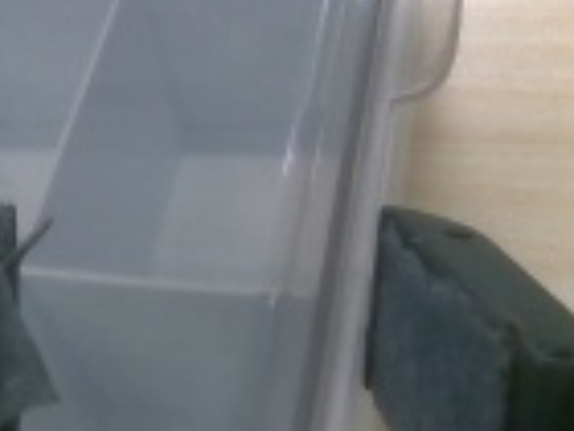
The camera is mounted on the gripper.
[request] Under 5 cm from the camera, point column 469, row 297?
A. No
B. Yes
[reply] A
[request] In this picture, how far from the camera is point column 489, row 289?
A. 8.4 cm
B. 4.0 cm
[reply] A
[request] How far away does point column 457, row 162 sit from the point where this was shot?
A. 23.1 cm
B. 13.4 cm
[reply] A
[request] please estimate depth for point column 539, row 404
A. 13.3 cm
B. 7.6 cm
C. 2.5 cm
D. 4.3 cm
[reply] B
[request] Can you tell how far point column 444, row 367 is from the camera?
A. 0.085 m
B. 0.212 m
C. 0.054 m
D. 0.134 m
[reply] A
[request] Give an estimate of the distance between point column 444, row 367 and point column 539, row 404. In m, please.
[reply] 0.011 m
